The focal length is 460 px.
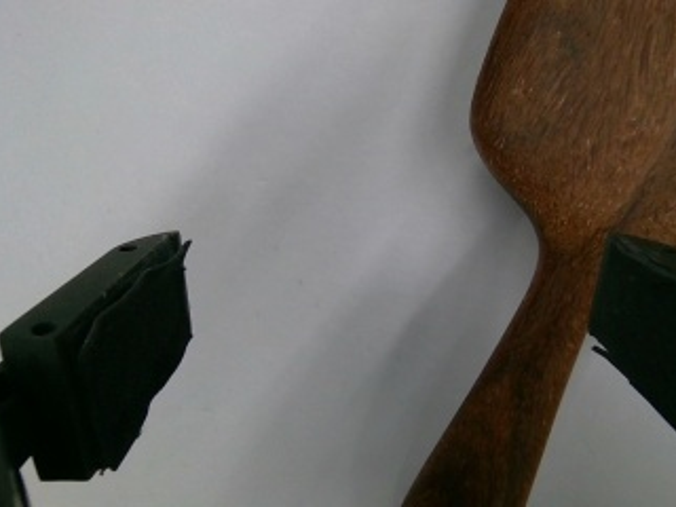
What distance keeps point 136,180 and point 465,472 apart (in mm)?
138

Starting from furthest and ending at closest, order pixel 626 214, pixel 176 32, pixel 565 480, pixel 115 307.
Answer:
pixel 176 32 > pixel 565 480 > pixel 626 214 > pixel 115 307

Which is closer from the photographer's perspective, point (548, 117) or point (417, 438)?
point (548, 117)

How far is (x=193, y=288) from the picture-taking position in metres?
0.16

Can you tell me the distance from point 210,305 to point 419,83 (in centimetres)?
10.0

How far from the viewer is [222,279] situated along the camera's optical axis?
155 millimetres

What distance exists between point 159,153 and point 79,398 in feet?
0.37

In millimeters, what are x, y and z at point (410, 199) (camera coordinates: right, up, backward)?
(23, 17, -146)

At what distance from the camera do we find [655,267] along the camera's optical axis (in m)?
0.08

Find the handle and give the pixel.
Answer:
(503,402)

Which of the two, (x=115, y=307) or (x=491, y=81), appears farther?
(x=491, y=81)

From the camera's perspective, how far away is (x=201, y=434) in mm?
154

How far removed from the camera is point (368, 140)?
0.15m

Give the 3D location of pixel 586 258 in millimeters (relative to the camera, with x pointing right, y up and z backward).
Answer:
(59, -1, -105)

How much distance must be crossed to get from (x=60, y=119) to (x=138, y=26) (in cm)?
4.3

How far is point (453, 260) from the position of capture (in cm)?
14.3

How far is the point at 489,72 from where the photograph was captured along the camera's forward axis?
0.11 metres

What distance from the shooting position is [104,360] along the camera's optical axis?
0.07 m
